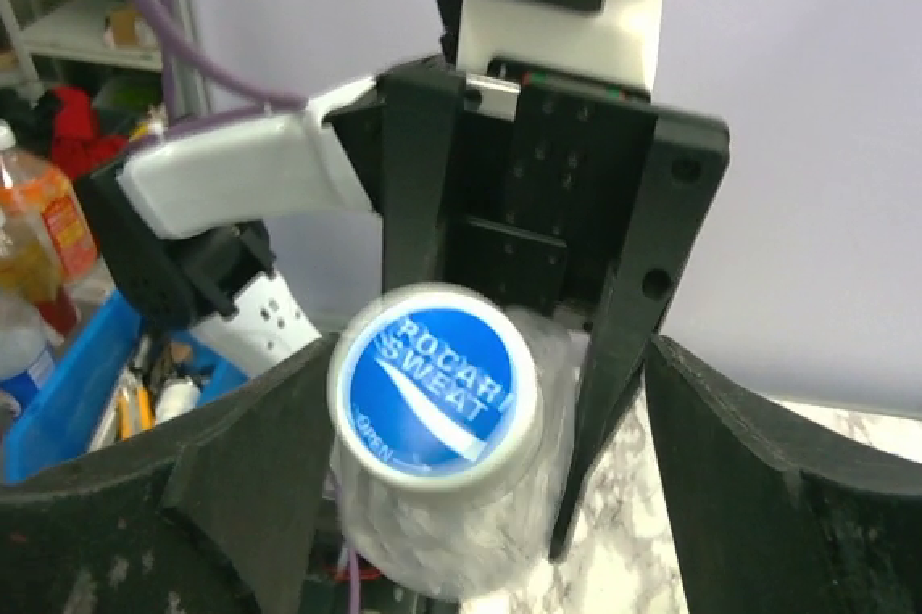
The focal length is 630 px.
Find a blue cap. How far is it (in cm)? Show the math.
Position in the image: (431, 369)
Opposite edges: (331, 400), (534, 372)
Size in the image = sqrt((534 - 331)^2 + (400 - 372)^2) = 205 px
Actual size ≈ 3.1 cm
Depth = focal length * actual size / size in the image = 630 * 3.1 / 205 = 9.5 cm
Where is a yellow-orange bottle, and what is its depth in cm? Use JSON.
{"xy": [34, 184], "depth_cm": 73.0}
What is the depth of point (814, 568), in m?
0.063
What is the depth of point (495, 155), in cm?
19.1
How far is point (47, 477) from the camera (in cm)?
7.3
